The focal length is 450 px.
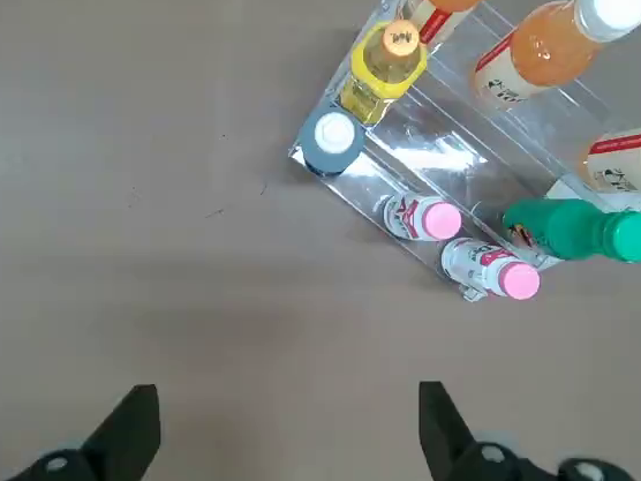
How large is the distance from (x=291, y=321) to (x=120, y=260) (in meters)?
0.27

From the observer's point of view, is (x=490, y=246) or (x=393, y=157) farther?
(x=393, y=157)

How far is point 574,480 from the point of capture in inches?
3.50

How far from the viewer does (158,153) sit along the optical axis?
656 mm

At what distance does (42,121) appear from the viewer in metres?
0.65

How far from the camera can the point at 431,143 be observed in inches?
23.33

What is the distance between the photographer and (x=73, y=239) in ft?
2.18

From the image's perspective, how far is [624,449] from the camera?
2.331ft

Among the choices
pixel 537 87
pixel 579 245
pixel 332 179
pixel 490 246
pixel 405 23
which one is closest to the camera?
pixel 405 23

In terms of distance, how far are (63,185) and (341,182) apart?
0.41m

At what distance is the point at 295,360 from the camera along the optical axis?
68.7 cm

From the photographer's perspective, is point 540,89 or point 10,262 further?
point 10,262

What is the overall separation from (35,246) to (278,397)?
43.3cm

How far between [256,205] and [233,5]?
0.29 m

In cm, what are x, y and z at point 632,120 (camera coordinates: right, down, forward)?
(46.9, -18.1, 66.5)

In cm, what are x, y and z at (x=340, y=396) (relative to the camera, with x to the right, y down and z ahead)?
(3.1, 24.0, 69.3)

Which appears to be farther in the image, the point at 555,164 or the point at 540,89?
the point at 555,164

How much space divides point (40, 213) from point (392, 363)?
22.72 inches

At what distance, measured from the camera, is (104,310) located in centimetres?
67.4

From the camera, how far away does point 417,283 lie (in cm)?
68.1

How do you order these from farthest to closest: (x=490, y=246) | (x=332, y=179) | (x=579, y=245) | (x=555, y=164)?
(x=332, y=179), (x=490, y=246), (x=555, y=164), (x=579, y=245)

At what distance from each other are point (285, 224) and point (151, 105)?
0.865ft

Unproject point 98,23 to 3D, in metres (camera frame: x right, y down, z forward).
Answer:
(-0.325, -0.317, 0.637)
